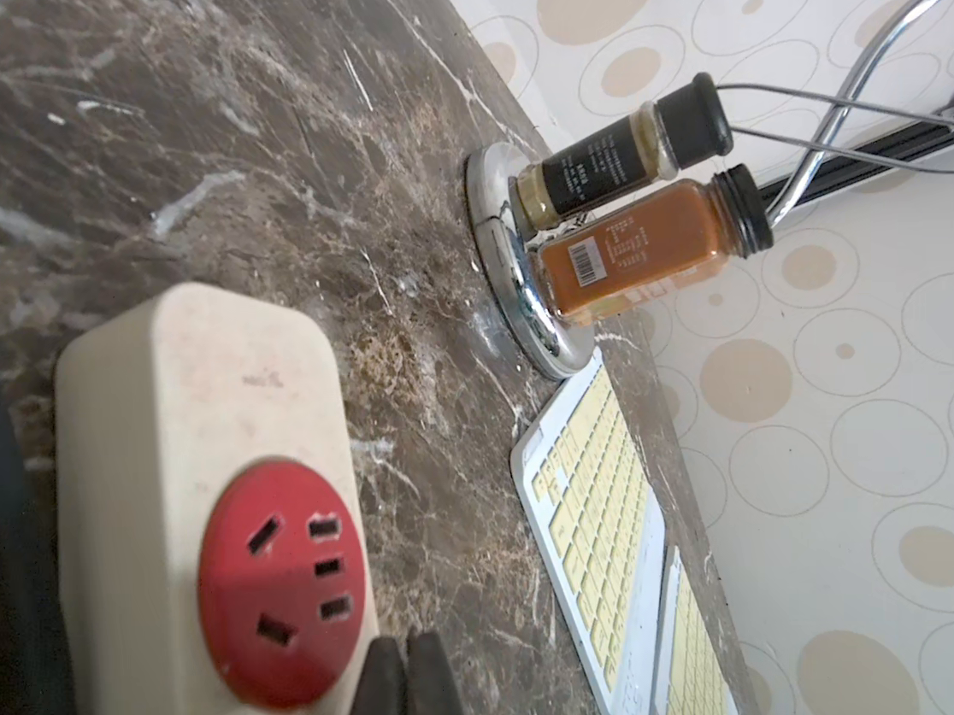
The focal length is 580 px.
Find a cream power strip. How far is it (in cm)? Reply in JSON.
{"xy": [220, 641], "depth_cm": 8.0}
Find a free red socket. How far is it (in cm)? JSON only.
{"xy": [283, 566], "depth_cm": 9.1}
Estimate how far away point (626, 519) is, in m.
0.37
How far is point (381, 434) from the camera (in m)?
0.18
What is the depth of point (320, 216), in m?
0.19
